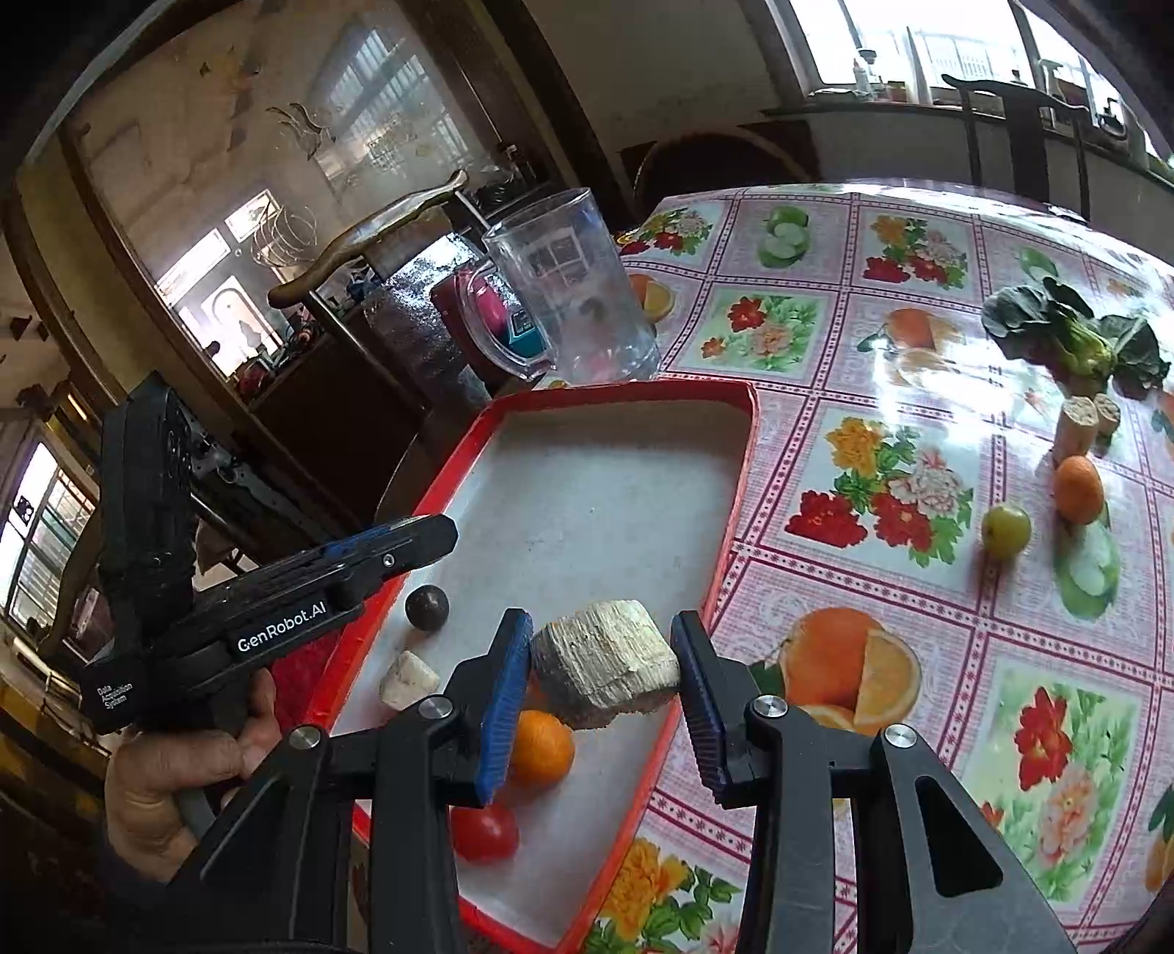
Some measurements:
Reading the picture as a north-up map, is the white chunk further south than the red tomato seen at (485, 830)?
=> no
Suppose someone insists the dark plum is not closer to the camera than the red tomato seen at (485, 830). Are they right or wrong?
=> right
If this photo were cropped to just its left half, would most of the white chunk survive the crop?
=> yes
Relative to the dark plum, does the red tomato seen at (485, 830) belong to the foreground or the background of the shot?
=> the foreground
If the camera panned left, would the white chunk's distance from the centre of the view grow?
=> no
